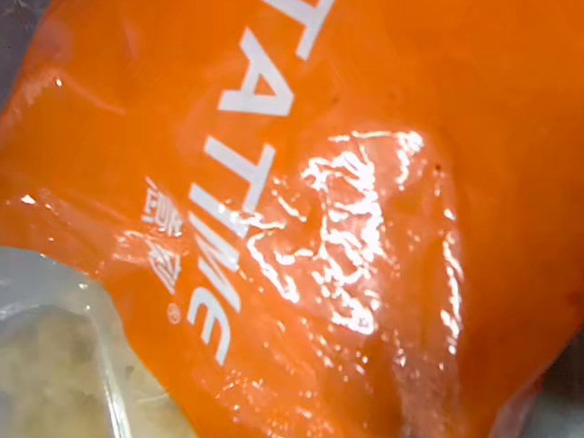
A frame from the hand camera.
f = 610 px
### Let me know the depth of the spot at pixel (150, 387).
About 15.5 centimetres from the camera.

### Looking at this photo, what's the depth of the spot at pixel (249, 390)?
Roughly 12.3 centimetres.

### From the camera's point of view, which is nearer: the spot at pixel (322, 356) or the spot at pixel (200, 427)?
The spot at pixel (322, 356) is nearer.

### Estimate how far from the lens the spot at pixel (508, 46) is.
That's 8.7 centimetres.

